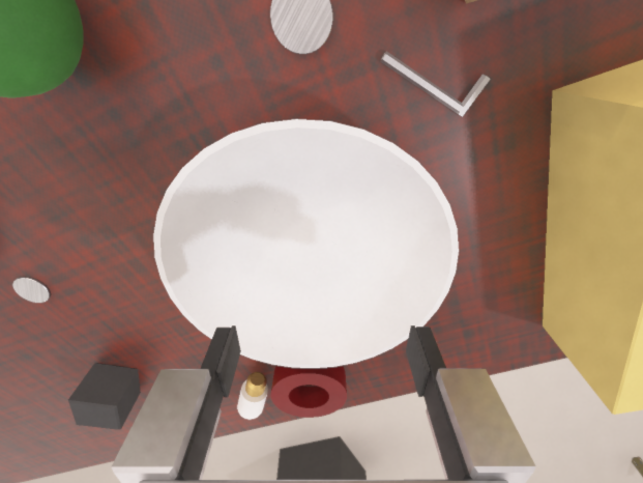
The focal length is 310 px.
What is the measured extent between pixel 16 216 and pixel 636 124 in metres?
0.294

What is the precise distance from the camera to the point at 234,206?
0.166 metres

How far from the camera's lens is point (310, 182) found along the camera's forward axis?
0.163m

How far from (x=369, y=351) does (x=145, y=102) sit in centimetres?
18.1

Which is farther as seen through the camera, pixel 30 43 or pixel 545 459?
pixel 545 459

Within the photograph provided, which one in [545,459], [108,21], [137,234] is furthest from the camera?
[545,459]

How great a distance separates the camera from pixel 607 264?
14.0cm

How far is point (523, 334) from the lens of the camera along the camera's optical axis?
0.230m

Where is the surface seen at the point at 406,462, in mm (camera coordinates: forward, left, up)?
(2026, -561, -1458)

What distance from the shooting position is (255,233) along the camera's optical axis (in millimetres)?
179

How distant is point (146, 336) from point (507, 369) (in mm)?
287

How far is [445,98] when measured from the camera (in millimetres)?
141

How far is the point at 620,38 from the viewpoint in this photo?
13.2 cm

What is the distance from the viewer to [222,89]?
0.143m

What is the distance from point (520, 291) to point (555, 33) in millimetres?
149

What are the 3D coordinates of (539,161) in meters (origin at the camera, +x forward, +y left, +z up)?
(0.160, -0.114, 0.042)
